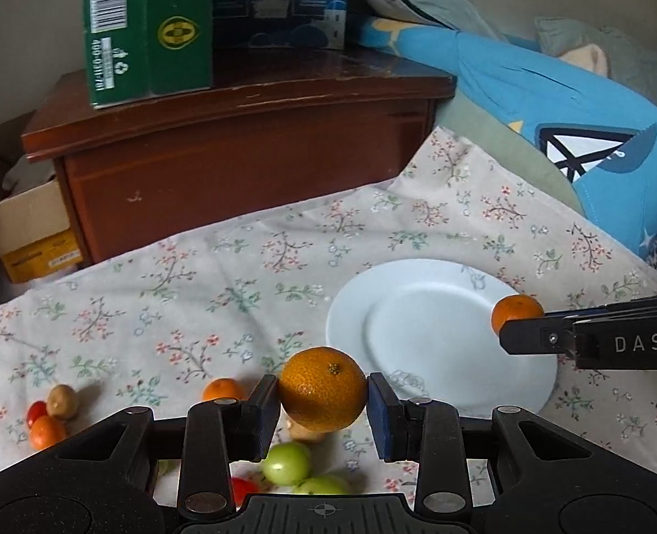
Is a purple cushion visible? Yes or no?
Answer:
no
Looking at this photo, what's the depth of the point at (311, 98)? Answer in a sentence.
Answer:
It's 39.2 centimetres away.
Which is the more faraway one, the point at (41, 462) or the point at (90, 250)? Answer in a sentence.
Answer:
The point at (90, 250) is the more distant one.
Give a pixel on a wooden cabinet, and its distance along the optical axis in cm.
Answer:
(238, 148), 40.4 centimetres
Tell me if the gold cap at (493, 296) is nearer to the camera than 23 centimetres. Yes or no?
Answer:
I can't answer that: there isn't a gold cap in the photo.
